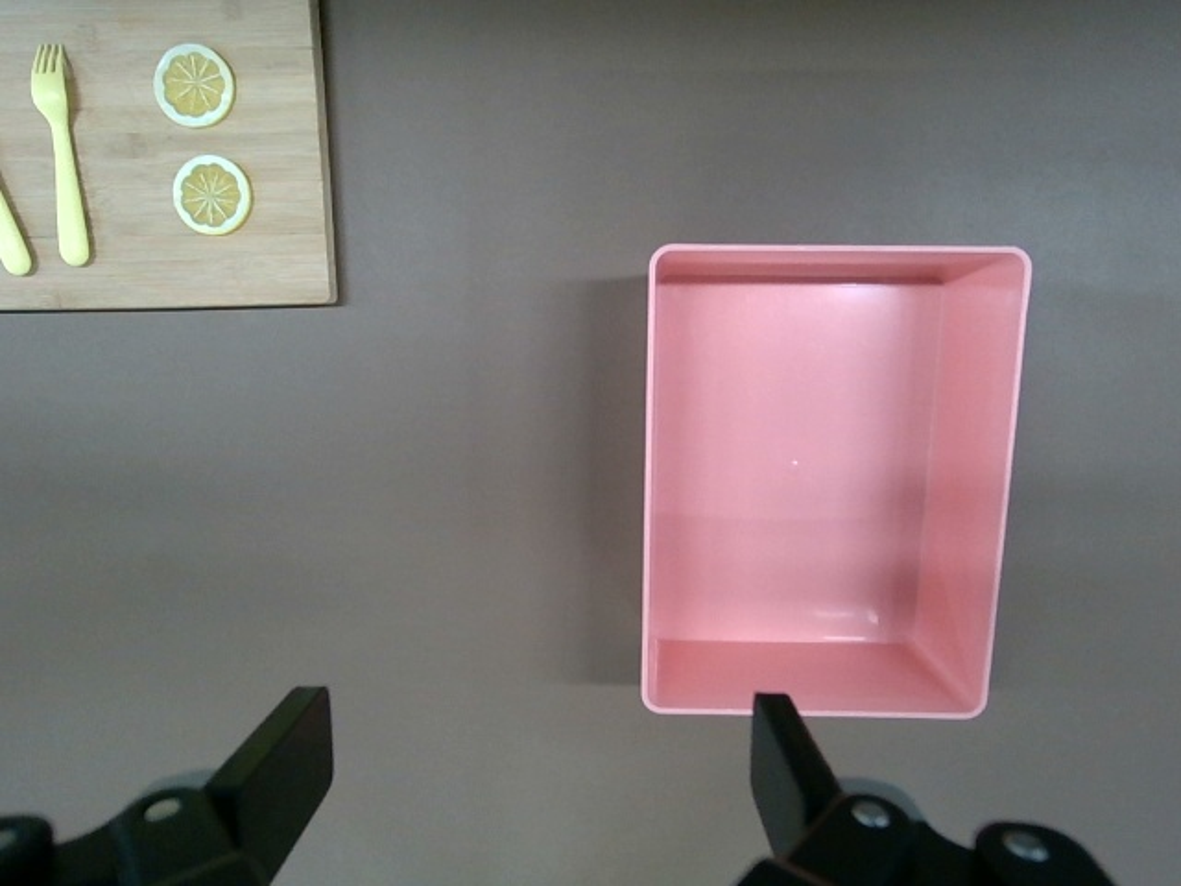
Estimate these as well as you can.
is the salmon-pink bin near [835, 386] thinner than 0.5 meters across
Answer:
yes
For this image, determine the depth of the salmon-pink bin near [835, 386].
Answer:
roughly 22.3 inches
